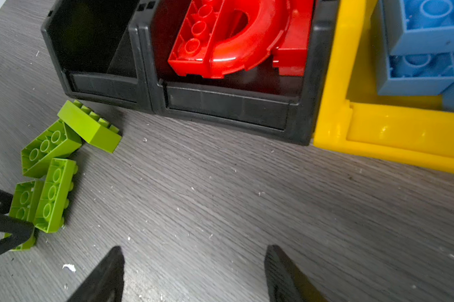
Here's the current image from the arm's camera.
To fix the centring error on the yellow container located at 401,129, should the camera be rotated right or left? right
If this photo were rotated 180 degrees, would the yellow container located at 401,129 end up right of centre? no
